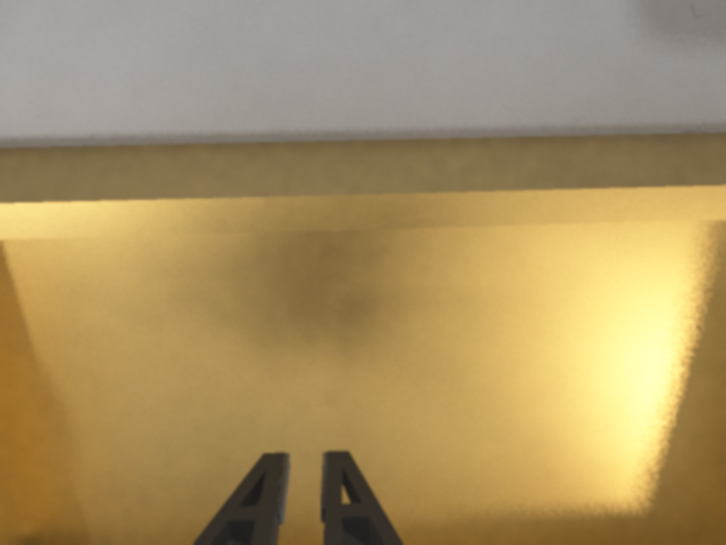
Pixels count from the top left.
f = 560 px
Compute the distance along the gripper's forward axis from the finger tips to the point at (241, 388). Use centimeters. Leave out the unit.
2.4

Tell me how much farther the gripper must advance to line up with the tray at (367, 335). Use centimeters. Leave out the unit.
2.4

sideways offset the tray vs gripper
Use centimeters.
right 1.5

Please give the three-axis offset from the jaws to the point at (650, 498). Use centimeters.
right 10.1, down 4.2, forward 2.6

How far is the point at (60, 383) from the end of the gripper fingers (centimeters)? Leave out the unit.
6.8

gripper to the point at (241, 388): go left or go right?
left

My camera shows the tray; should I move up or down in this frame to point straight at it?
up

